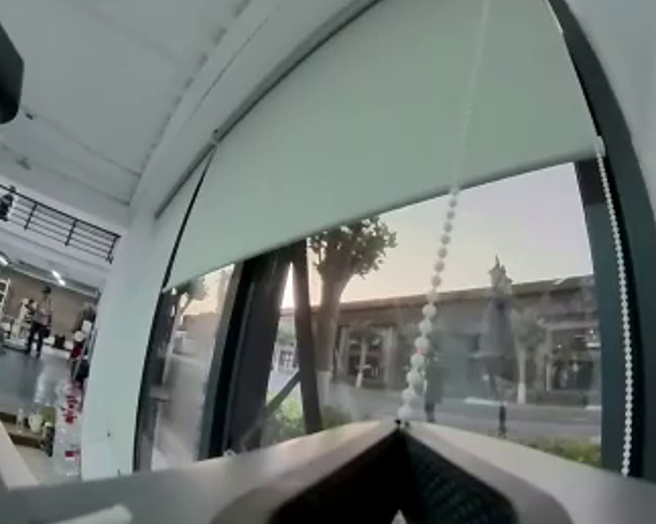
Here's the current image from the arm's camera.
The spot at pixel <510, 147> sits 0.35 m from the camera.
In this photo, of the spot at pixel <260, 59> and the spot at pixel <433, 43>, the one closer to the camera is the spot at pixel <433, 43>.
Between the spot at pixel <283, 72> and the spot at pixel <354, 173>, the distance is 0.99 m.
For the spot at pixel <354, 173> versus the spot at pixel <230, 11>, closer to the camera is the spot at pixel <354, 173>.
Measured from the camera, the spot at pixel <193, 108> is 1.74 m away.
